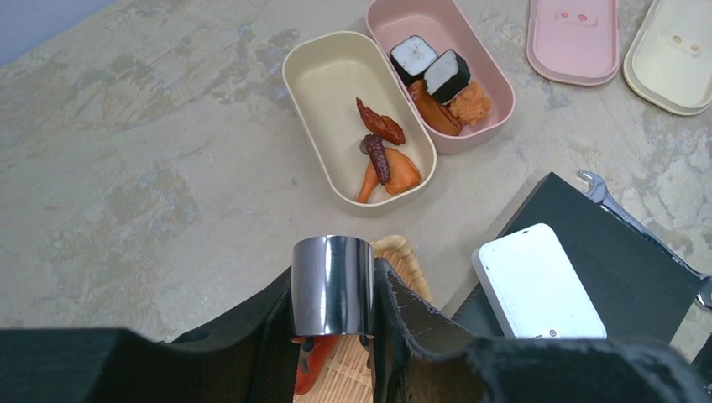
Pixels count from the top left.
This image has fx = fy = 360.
does the woven basket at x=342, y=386 fall within 0.1 metres of gripper tips
Yes or no? No.
